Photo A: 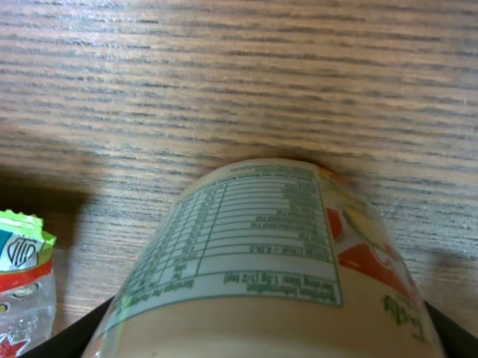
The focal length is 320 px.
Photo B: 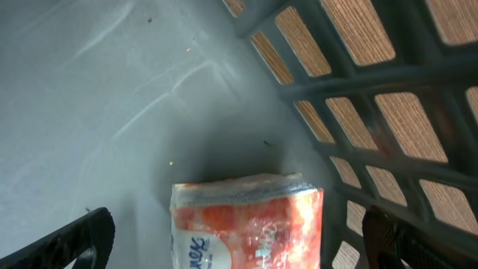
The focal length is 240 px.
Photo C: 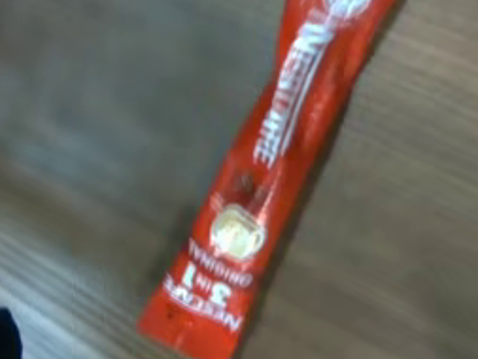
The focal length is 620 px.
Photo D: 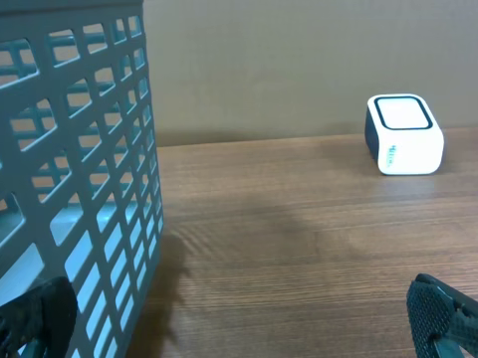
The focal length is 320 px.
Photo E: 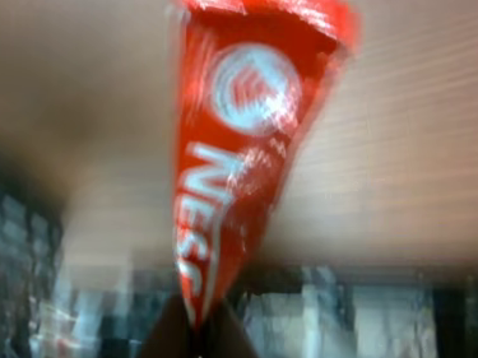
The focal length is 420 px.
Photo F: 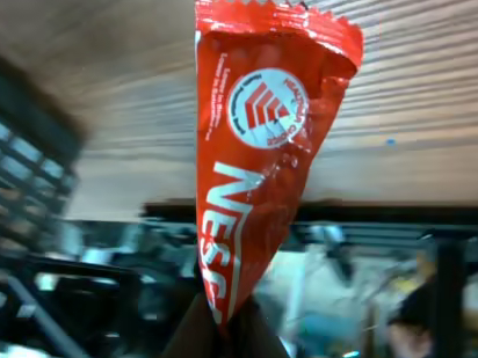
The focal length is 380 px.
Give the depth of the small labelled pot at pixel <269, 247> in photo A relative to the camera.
6 cm
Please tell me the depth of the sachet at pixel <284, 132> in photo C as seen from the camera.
18 cm
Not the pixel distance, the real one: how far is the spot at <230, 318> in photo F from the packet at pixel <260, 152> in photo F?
3 cm
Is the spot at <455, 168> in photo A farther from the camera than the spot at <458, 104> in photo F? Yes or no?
no
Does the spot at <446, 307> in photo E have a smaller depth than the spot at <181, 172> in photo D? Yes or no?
yes
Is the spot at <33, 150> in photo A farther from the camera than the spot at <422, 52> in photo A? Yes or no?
yes
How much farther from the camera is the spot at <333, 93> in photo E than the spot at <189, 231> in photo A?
17 cm
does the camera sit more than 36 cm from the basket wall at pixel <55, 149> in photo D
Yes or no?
no
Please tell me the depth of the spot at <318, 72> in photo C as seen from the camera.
18 cm
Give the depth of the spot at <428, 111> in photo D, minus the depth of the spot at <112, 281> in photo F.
23 cm
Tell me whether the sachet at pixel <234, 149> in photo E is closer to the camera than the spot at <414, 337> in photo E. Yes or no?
yes
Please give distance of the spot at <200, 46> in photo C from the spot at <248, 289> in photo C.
8 cm
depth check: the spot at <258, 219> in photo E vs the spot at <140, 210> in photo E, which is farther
the spot at <140, 210> in photo E
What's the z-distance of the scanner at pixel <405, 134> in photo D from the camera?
45 cm
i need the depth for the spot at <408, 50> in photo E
21 cm
